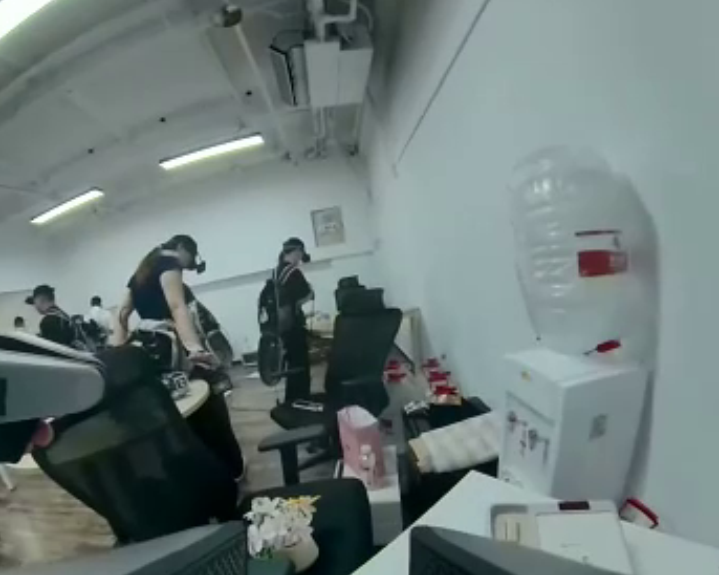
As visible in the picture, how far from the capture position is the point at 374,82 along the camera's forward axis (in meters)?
3.155

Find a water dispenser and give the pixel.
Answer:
[579,418]

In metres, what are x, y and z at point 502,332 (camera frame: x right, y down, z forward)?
(0.677, 0.190, 1.448)

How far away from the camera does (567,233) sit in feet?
2.254

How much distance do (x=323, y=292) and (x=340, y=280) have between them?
32.9 cm

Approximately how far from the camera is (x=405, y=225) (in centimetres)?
305.3

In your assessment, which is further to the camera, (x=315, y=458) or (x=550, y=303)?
(x=315, y=458)

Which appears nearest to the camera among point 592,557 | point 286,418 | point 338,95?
point 592,557

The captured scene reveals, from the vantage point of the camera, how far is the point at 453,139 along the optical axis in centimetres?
171.6

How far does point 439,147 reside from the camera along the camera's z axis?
1941 mm

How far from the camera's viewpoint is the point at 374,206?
4445 mm

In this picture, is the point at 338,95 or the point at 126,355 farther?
the point at 338,95

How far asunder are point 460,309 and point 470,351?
27.3 cm

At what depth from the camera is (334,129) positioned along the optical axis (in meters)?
4.250

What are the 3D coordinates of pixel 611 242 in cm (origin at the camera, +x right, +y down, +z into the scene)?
(57.0, -13.1, 65.2)

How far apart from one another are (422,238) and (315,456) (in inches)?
71.27

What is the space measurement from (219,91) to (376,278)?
3.160 meters

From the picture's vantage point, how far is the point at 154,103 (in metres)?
2.923
